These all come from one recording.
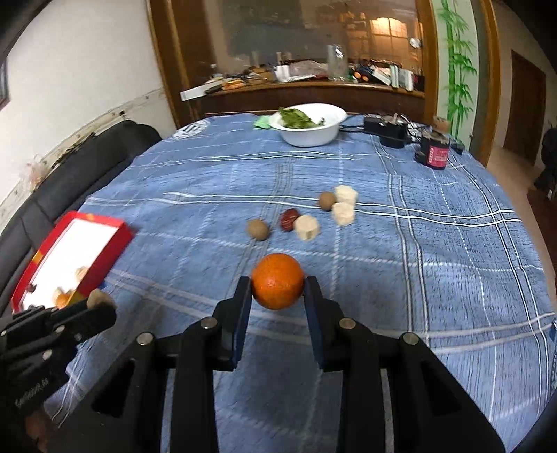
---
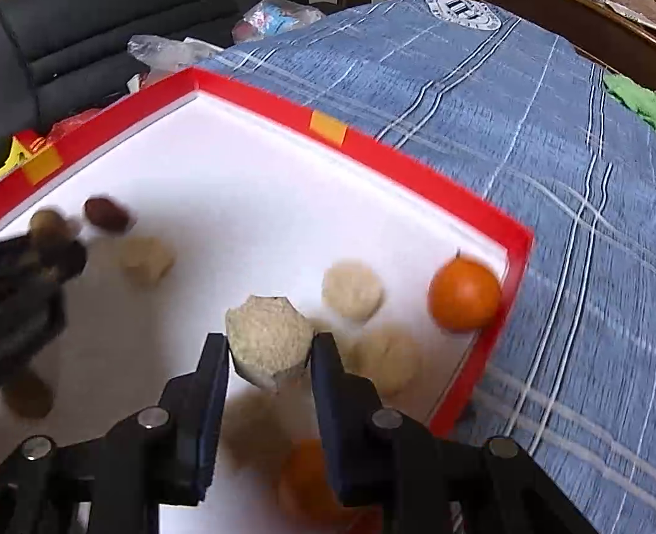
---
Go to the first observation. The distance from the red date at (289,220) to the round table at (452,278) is 0.179 m.
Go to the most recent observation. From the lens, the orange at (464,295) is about 0.156 m away.
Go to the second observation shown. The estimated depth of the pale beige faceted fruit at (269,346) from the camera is 0.110 m.
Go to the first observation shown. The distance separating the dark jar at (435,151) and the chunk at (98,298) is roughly 0.459 m.
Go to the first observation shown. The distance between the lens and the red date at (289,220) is 0.224 m.
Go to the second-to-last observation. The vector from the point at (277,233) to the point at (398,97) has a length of 0.663 m.
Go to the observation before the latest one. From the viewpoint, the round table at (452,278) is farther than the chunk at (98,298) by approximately 0.037 m.
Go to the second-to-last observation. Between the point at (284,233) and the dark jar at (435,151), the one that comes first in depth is the point at (284,233).
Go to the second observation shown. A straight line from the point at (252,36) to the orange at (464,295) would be 0.898 m long.
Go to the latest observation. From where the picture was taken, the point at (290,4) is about 0.797 m away.
